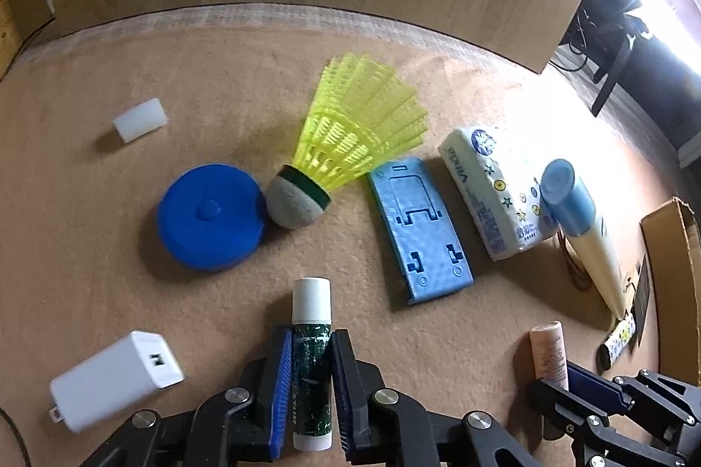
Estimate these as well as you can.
(1) Which has the narrower real-world width, the small white cap located at x=310, y=293 or the blue disc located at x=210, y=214?
A: the blue disc
B: the small white cap
Solution: B
(2) To reach the yellow shuttlecock, does the blue disc need to go left or right, judging by the image?
A: right
B: left
Solution: A
(3) Which direction in the image, down or up, should the blue disc be moved toward the yellow shuttlecock?
A: down
B: up
Solution: B
(4) With respect to the picture, does the yellow shuttlecock head down or up to reach the small white cap located at x=310, y=293?
A: up
B: down
Solution: B
